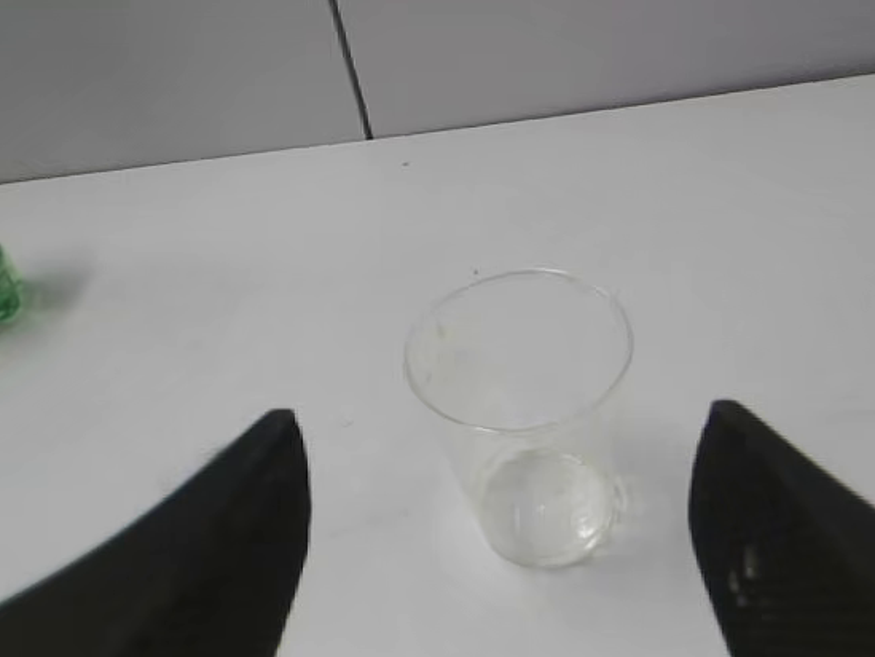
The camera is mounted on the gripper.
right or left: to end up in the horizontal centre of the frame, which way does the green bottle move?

right

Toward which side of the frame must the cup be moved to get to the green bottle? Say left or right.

left

